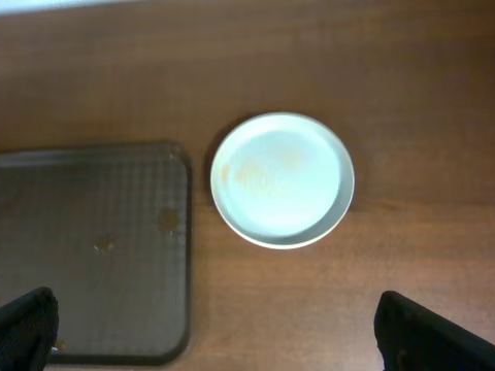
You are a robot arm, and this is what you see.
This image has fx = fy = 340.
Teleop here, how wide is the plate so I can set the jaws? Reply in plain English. The width across the plate works out to 20 cm.
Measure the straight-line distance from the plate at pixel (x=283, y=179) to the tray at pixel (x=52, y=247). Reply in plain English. The distance of the plate from the tray is about 35 cm.
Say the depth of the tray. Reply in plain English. The tray is at a depth of 48 cm.
